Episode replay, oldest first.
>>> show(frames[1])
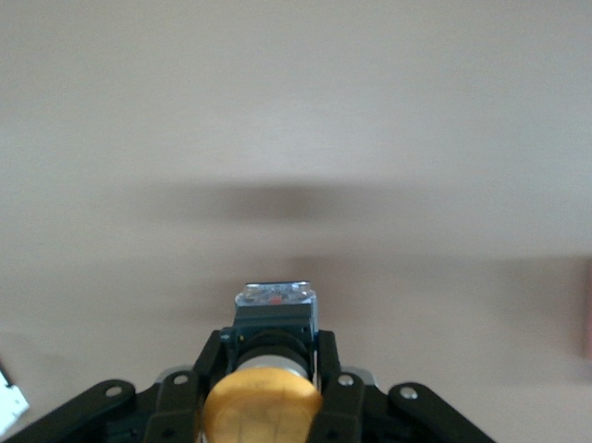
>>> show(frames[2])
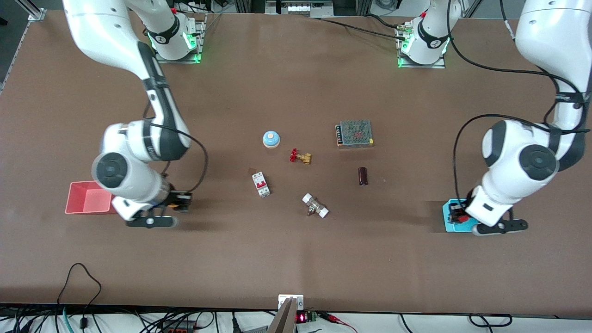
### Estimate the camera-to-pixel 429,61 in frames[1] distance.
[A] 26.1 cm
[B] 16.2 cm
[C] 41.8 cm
A

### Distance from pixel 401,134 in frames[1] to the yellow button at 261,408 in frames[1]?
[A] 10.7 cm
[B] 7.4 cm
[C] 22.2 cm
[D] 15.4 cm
C

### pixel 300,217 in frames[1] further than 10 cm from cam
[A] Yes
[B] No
A

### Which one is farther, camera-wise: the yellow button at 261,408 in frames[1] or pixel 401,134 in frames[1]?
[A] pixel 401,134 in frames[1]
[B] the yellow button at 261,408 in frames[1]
A

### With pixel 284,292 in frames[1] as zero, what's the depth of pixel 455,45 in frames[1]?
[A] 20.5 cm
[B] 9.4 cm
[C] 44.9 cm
B

